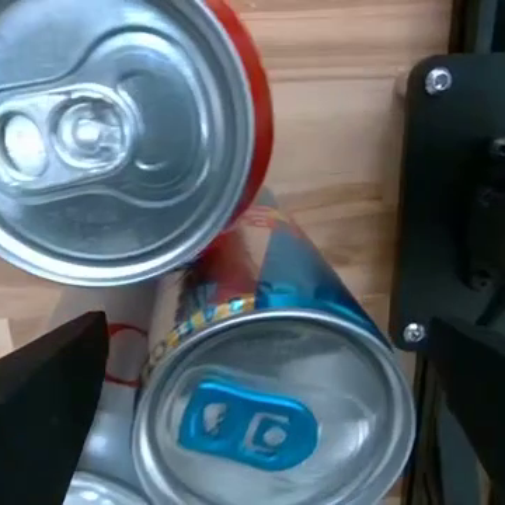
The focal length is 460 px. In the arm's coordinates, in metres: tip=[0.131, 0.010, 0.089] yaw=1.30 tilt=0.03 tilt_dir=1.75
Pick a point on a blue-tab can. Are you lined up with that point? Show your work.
Blue-tab can: at (264, 408)
Going straight down, the gripper lands at: (281, 330)
Error right in the image ~ -0.006 m
Error up in the image ~ -0.001 m
Image right, in the arm's axes = (cos(yaw), sin(yaw)) = (cos(1.30), sin(1.30)) = (0.267, 0.964)
Image up, in the arm's axes = (-sin(yaw), cos(yaw)) = (-0.964, 0.267)
Move = error right * image right + error up * image up = -0.006 * (0.267, 0.964) + (-0.001) * (-0.964, 0.267) = (-0.001, -0.006) m
Goal = tip + move = (0.131, 0.010) + (-0.001, -0.006) = (0.130, 0.004) m
Length of the move = sqrt((-0.001)**2 + (-0.006)**2) = 0.006 m
Lined up (within 0.02 m)? 0.006 < 0.02, so yes
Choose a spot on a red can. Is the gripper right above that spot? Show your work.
Red can: at (96, 133)
Going straight down, the gripper lands at: (281, 330)
Error right in the image ~ -0.035 m
Error up in the image ~ 0.047 m
Image right, in the arm's axes = (cos(yaw), sin(yaw)) = (cos(1.30), sin(1.30)) = (0.267, 0.964)
Image up, in the arm's axes = (-sin(yaw), cos(yaw)) = (-0.964, 0.267)
Move = error right * image right + error up * image up = -0.035 * (0.267, 0.964) + 0.047 * (-0.964, 0.267) = (-0.055, -0.021) m
Goal = tip + move = (0.131, 0.010) + (-0.055, -0.021) = (0.076, -0.011) m
Length of the move = sqrt((-0.055)**2 + (-0.021)**2) = 0.059 m
Lined up (within 0.02 m)? 0.059 >= 0.02, so no
